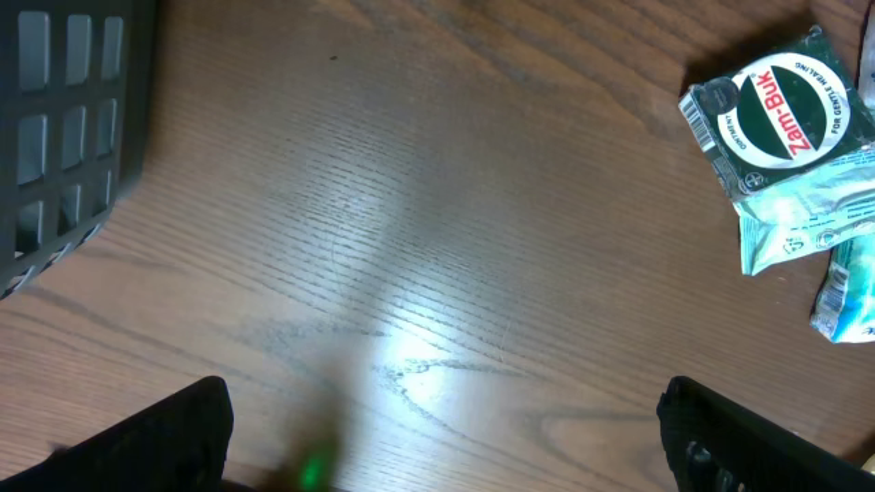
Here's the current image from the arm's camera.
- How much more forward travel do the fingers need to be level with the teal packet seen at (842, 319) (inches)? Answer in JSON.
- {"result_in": 6}
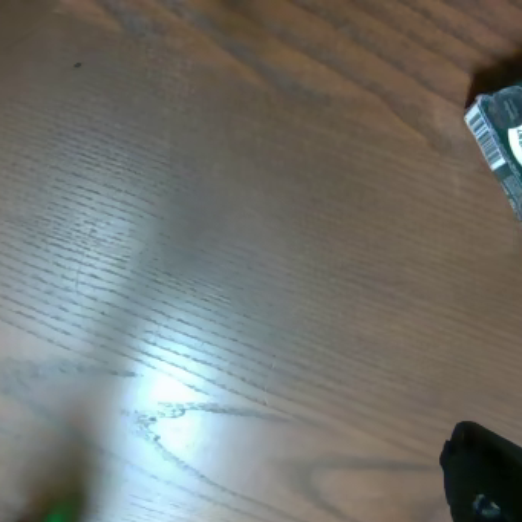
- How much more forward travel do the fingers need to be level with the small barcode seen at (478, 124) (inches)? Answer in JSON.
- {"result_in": 7}
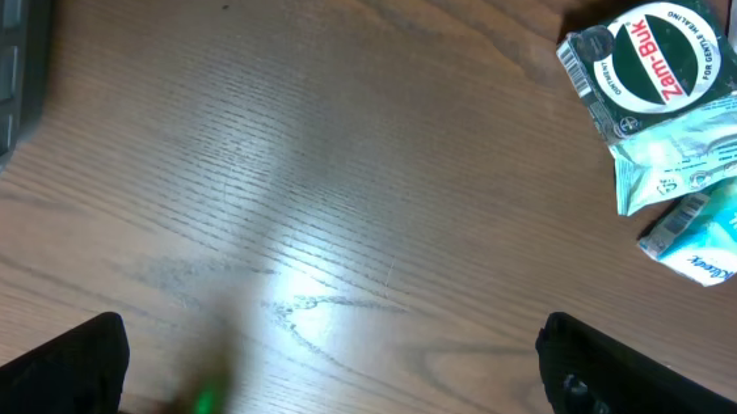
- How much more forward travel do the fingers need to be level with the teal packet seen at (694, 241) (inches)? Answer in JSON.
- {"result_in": 6}
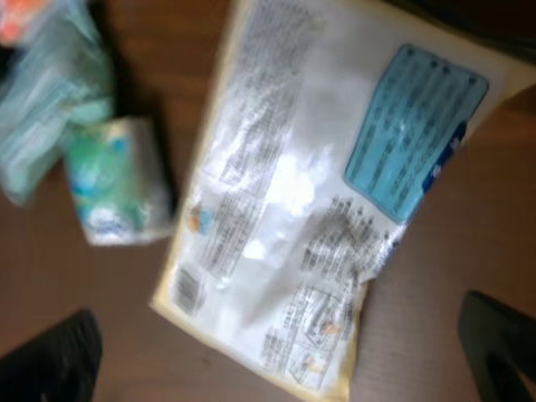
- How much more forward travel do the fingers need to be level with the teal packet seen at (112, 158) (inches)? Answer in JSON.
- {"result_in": 5}
